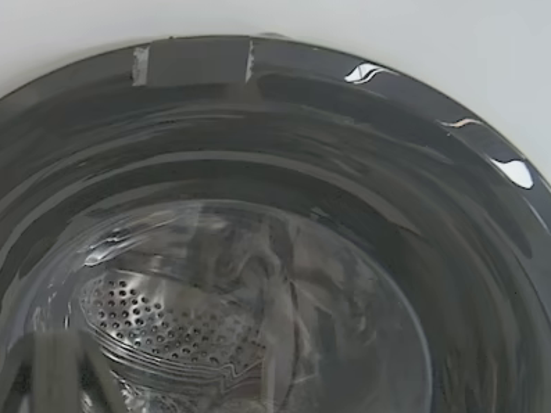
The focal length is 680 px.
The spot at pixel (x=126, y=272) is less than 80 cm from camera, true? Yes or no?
yes
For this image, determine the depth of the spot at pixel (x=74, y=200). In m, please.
about 0.423 m
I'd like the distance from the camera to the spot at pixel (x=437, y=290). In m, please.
about 0.444 m
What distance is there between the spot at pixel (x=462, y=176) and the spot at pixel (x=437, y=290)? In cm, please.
about 7.2 cm
